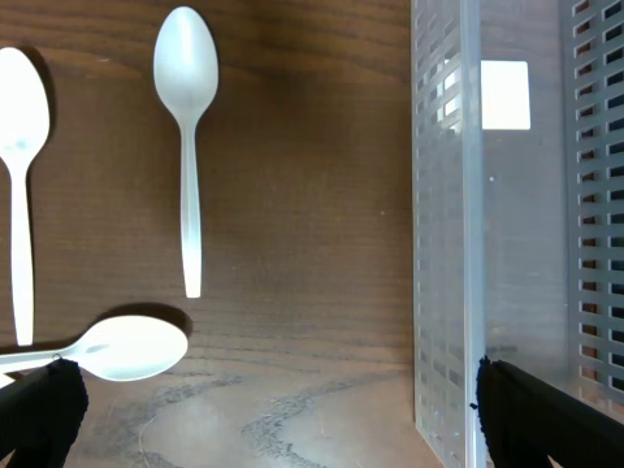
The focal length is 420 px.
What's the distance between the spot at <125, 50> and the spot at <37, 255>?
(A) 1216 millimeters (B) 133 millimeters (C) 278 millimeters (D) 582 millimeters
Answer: B
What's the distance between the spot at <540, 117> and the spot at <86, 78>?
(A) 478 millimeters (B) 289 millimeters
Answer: B
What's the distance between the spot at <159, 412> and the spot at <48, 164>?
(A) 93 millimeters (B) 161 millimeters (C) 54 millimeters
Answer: B
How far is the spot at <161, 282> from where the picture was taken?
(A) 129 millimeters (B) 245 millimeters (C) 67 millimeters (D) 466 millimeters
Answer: B
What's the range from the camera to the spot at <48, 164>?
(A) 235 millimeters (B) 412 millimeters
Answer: A
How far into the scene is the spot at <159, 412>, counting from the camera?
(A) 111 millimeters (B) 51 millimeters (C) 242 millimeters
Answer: C
